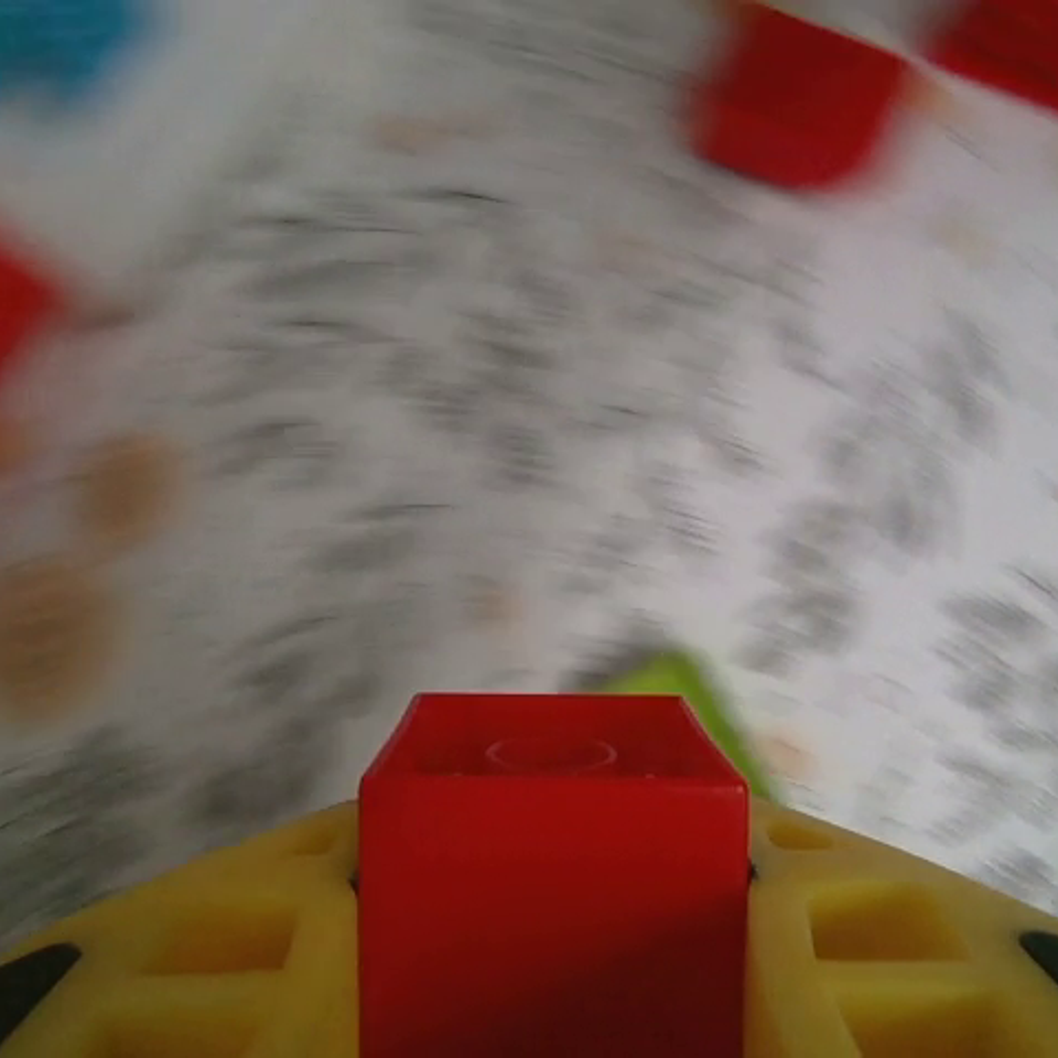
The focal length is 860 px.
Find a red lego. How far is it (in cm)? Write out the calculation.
Location: (554, 843)
Edge pixels: (360, 876), (748, 876)
Apparent span = 748 - 360 = 388 px
Real span: about 3.1 cm
Distance from the camera = focal length * real span / apparent span = 860 * 3.1 / 388 = 6.9 cm
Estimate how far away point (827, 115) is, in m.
0.204
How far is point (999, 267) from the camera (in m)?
0.218
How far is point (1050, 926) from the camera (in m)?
0.064
